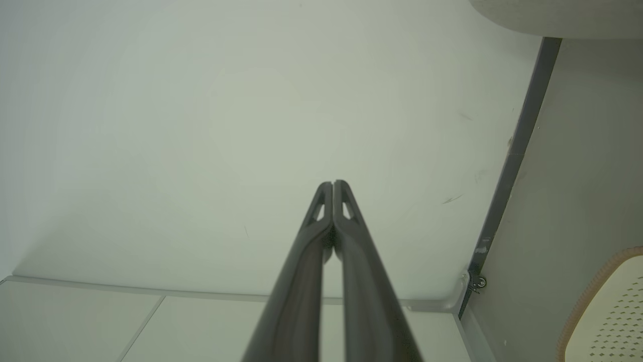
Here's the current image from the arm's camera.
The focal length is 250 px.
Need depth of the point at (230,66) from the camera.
621 mm.
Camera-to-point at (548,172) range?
638 mm.
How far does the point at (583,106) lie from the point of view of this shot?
533 mm.
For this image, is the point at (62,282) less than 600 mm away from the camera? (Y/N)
N.
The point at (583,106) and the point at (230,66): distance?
828 mm.
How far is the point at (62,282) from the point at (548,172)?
1872 mm.
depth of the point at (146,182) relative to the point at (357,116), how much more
116 mm.
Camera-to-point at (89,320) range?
921 mm.
